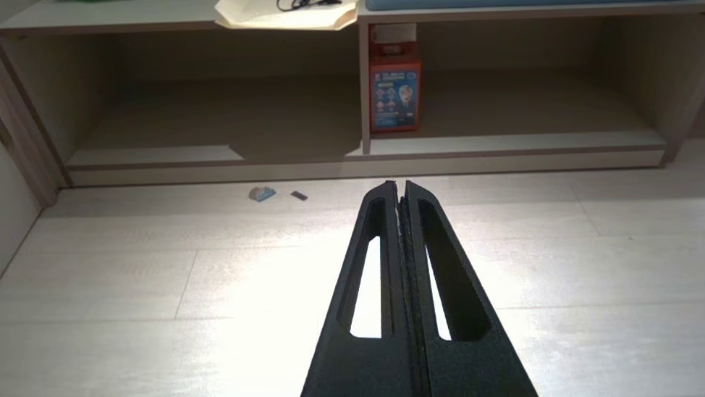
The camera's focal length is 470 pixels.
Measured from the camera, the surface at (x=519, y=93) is 1426 mm away.
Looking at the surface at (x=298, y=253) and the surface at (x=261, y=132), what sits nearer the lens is the surface at (x=298, y=253).
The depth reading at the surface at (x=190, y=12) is 1036 mm.
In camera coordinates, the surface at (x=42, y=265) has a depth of 1036 mm.
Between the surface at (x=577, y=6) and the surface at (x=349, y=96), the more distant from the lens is the surface at (x=349, y=96).
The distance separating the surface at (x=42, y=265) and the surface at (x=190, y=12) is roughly 645 mm.
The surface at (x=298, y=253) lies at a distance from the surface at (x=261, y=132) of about 424 mm.
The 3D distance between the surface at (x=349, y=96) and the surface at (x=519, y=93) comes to 514 mm.
